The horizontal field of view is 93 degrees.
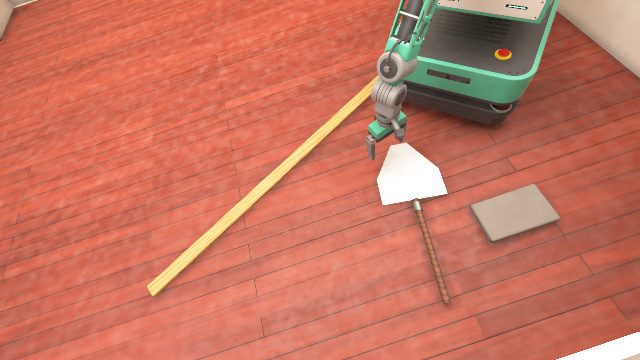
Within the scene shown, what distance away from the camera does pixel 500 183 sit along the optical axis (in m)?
1.016

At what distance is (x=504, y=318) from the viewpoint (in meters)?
0.833

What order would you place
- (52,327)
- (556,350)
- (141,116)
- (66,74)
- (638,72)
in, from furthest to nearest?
(66,74)
(141,116)
(638,72)
(52,327)
(556,350)

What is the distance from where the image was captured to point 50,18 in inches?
81.78

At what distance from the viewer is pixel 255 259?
40.42 inches

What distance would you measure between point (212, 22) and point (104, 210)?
117.7 centimetres

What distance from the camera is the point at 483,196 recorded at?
1.004m

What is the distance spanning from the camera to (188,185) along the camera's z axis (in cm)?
121.9

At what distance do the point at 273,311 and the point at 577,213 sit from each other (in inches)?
38.70

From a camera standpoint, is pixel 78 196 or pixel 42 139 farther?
pixel 42 139

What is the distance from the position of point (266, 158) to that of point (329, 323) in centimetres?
65.2

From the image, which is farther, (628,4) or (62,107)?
(62,107)

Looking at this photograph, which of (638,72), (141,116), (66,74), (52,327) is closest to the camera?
(52,327)

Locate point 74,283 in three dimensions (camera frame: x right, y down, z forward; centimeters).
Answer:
(-88.5, 37.3, 109.3)

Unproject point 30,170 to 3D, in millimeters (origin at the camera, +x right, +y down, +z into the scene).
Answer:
(-1341, -44, 1404)

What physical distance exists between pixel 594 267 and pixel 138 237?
148.6 centimetres

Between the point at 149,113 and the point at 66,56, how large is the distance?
2.921 ft

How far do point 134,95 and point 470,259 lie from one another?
1.672m

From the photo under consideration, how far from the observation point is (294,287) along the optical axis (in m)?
0.962

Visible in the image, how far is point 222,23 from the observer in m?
1.720

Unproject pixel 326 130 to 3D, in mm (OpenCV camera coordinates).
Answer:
(26, -199, 1216)

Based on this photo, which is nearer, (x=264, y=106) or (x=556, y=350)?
(x=556, y=350)

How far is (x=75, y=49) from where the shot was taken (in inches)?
72.37
